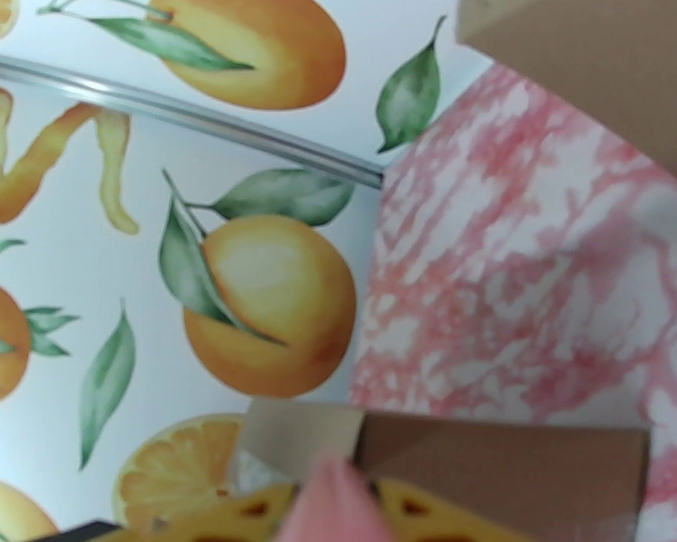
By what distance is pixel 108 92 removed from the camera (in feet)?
2.342

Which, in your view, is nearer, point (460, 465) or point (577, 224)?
point (460, 465)

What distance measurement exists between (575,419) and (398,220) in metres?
0.421

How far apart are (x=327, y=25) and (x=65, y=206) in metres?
0.463

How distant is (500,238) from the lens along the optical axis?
1.381ft

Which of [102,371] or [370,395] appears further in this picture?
[102,371]

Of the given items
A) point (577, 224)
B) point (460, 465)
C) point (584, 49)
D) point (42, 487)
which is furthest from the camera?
point (42, 487)

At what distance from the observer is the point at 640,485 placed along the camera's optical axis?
20.5cm

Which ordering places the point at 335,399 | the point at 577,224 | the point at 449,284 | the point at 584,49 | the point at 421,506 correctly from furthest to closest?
the point at 335,399 > the point at 449,284 > the point at 577,224 > the point at 584,49 > the point at 421,506

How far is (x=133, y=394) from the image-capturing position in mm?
654

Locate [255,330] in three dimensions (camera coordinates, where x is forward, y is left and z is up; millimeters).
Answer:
(738, 122, -88)

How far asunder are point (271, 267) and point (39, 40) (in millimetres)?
529

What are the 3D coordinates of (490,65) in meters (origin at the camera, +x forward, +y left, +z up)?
(0.530, -0.176, 0.237)

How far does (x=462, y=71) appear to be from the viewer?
0.581 m

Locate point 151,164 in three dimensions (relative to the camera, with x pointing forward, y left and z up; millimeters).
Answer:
(738, 292, 165)

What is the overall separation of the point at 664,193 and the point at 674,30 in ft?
0.554

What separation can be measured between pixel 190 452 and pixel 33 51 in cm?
67.6

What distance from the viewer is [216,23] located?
56.9 cm

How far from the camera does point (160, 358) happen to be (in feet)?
2.231

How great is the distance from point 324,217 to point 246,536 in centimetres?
76.1

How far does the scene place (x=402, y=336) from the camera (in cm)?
55.6

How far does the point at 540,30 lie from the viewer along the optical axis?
0.485 ft

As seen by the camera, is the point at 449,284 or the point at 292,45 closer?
the point at 449,284
